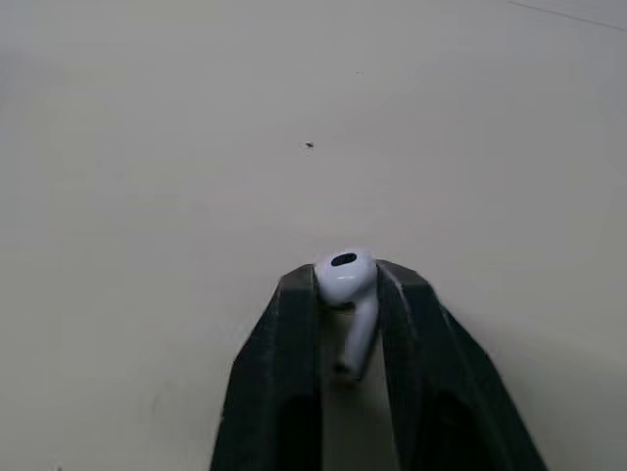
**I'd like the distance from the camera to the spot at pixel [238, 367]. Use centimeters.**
It's roughly 6.5 centimeters from the lens.

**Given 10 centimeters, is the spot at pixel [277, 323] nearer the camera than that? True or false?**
True

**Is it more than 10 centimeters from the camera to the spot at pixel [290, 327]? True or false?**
False

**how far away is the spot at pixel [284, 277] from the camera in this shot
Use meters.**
About 0.085 meters.

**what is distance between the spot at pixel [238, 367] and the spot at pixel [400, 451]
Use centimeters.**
The distance is about 3.5 centimeters.

